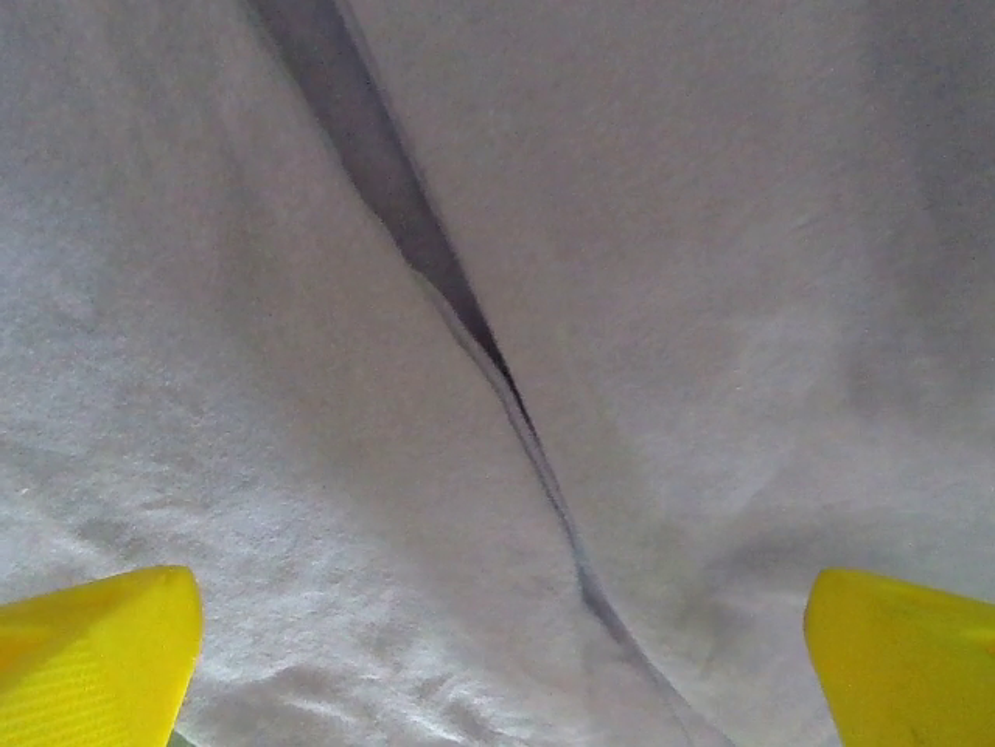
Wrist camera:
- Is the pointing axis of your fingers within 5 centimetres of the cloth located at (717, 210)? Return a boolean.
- false
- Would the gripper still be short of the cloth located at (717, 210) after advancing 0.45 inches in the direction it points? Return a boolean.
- true
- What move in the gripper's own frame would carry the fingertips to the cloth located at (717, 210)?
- right by 3.3 centimetres, then up by 5.3 centimetres, then forward by 2.7 centimetres
